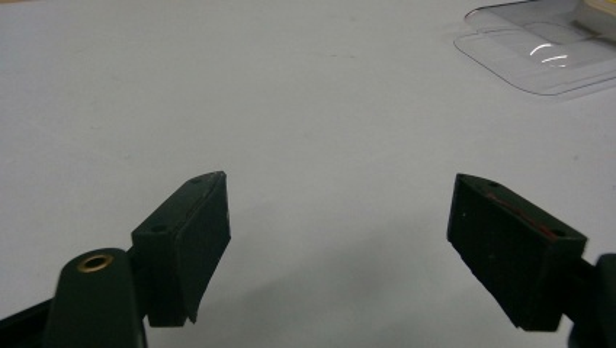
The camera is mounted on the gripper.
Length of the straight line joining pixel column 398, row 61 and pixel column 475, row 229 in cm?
25.9

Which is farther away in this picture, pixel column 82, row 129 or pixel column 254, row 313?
pixel column 82, row 129

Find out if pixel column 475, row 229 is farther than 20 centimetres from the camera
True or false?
False

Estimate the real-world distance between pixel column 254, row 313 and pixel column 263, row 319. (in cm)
0.5

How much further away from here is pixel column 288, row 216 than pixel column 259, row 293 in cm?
3.0

